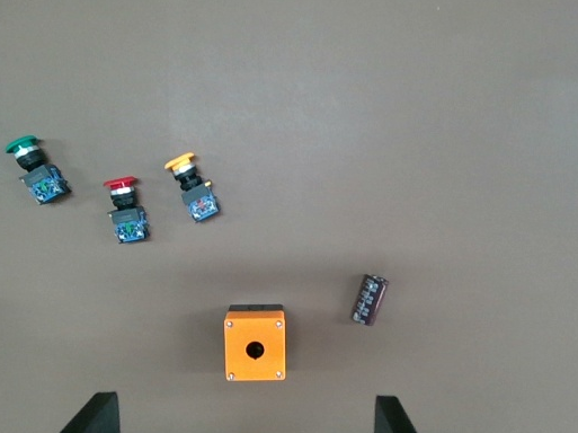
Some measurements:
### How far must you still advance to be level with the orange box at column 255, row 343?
Approx. 36.0 centimeters

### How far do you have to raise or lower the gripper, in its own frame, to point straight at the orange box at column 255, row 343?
Down 9.9 centimeters

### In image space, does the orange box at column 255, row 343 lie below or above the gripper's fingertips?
Above

